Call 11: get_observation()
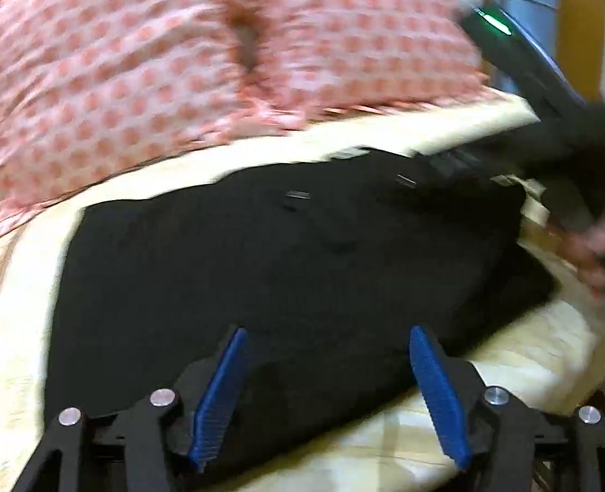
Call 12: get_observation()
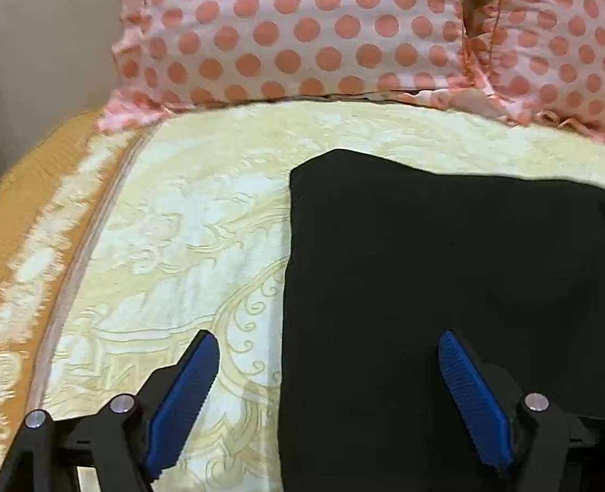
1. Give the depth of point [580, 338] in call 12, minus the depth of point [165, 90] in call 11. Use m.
-0.305 m
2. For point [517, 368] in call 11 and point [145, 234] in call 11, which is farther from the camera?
point [145, 234] in call 11
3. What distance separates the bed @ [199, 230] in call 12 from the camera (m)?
0.224 m
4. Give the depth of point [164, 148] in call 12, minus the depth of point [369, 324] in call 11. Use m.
0.156 m
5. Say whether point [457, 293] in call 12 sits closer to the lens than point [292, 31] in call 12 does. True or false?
true
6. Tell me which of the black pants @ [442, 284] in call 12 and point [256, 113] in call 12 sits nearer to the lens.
the black pants @ [442, 284] in call 12
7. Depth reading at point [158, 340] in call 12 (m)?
0.164 m
